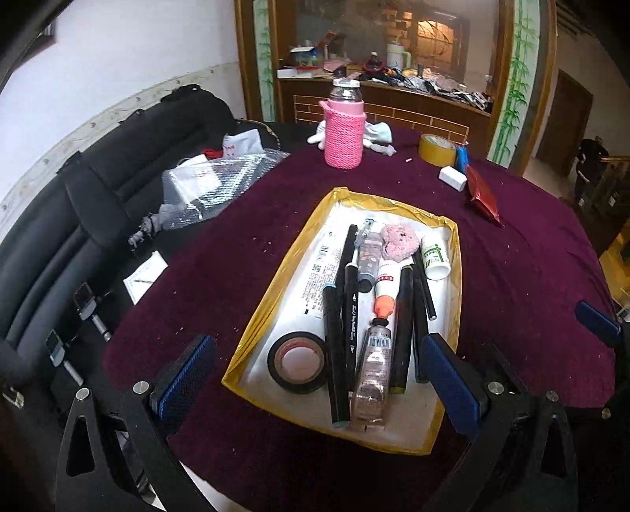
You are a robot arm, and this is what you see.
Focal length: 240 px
is point (363,346) nearer to camera compared to point (140,186)
Format: JSON
=> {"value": true}
Given 0.4 metres, is point (415,117) nearer the camera than that? Format: JSON
=> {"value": false}
Distance from point (492,150) to point (368,106), in metres? Format: JSON
=> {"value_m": 0.752}
In three-dimensional space, how far apart are point (436,167) and point (363,346), in metres? Format: JSON
=> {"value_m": 0.465}
Give the depth of point (492,150) relative to the camera. In metres, please. Format: JSON
=> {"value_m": 0.977}
How do point (436,167) and point (368,106) compare, which is closer to the camera? Format: JSON
=> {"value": "point (436,167)"}
